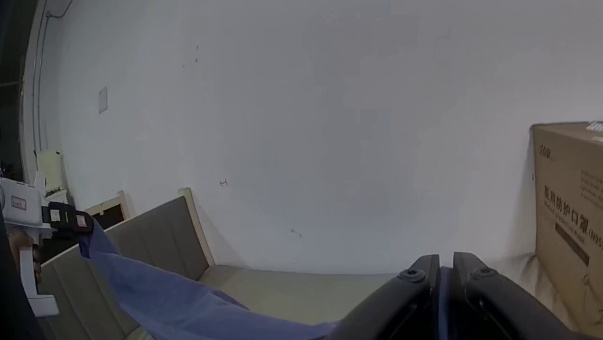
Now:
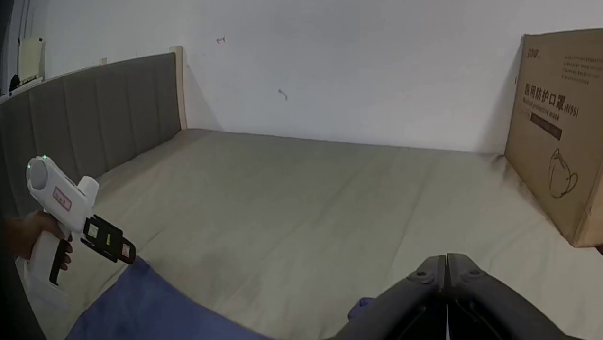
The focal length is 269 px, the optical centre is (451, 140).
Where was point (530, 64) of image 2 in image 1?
[544, 164]
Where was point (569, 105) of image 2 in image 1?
[593, 232]
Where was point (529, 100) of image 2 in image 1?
[550, 206]
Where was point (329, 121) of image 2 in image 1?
[349, 255]
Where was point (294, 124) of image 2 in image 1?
[315, 260]
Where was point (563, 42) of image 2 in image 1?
[577, 151]
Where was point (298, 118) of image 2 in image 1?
[318, 254]
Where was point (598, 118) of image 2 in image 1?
out of view
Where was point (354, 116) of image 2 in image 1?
[372, 247]
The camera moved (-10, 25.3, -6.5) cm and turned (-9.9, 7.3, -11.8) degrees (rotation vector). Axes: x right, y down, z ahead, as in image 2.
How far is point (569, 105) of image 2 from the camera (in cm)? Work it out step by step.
Same point in image 1: (593, 232)
Lens distortion: too large to triangulate
Depth by eye ≈ 65.5 cm
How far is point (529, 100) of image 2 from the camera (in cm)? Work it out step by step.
Same point in image 1: (550, 206)
Lens distortion: too large to triangulate
Depth by eye ≈ 91.2 cm
